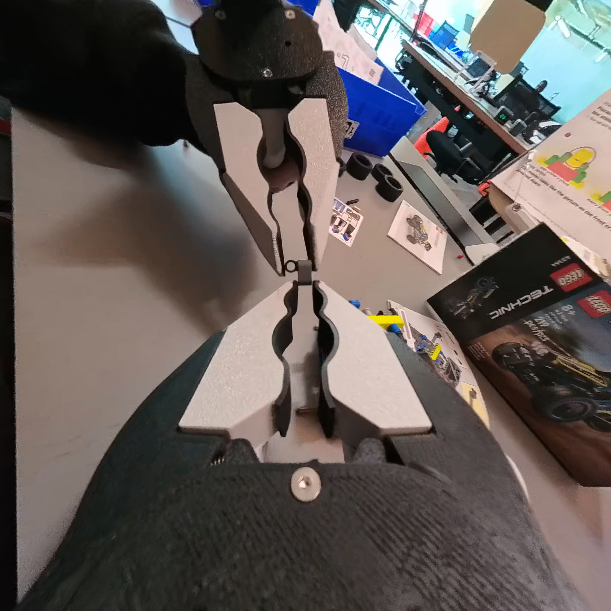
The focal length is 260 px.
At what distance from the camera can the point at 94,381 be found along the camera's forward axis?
150mm

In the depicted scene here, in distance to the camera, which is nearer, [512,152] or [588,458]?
[588,458]

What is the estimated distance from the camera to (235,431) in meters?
0.06

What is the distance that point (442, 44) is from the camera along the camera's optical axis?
14.892 feet

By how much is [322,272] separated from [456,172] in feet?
8.00

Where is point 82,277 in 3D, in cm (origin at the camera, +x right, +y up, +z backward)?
(-15.3, 1.9, -17.6)

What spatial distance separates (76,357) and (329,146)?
0.20m

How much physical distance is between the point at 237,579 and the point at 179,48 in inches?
12.16

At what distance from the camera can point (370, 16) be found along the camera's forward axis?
4774mm

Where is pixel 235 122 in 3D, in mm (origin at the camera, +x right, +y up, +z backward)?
(-40, 104, -146)

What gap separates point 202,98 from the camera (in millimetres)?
145

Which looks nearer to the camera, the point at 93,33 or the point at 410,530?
the point at 410,530

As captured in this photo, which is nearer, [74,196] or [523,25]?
[74,196]

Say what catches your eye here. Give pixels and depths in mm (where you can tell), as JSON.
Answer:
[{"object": "sticker sheet", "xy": [345, 221], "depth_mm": 356}, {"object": "booklet", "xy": [418, 236], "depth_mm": 425}, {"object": "small black pin", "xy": [290, 265]}]

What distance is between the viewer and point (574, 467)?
27.8 cm

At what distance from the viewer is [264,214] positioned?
0.14 m

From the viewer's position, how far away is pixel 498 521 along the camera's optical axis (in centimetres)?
4.8

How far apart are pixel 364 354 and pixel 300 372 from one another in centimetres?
13.4
